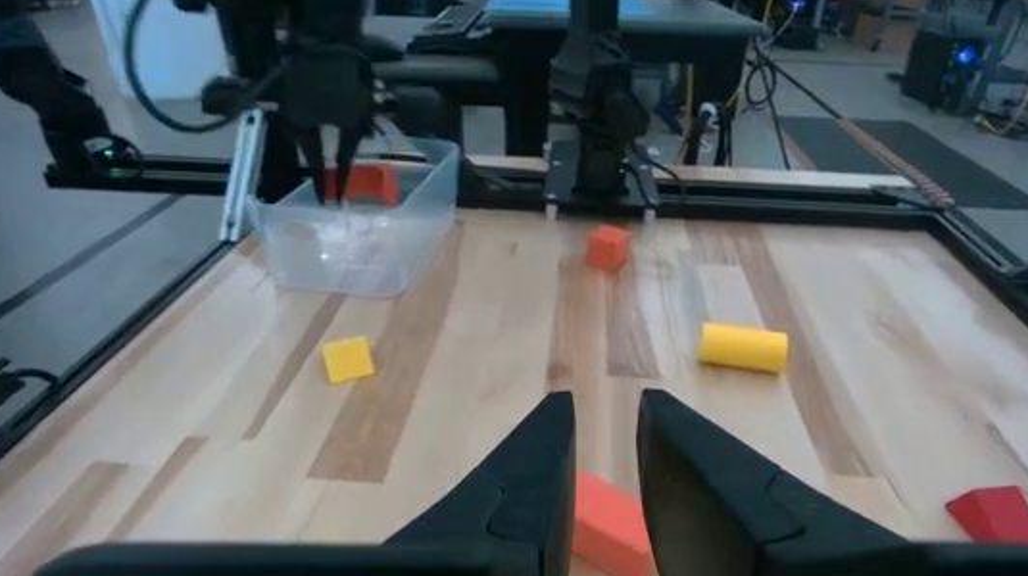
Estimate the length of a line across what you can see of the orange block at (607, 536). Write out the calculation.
Physical size: about 3.9 cm
Endpoints: (591, 564), (630, 498)
Size in the image = sqrt((630 - 591)^2 + (564 - 498)^2) = 77 px
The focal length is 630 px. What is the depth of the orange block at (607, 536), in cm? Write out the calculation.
Depth = focal length * physical size / size in the image = 630 * 3.9 / 77 = 31.9 cm
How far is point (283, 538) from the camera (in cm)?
33.0
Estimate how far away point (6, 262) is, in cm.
225.0
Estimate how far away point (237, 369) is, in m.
0.449
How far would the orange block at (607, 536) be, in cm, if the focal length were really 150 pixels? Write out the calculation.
Depth = focal length * physical size / size in the image = 150 * 3.9 / 77 = 7.6 cm
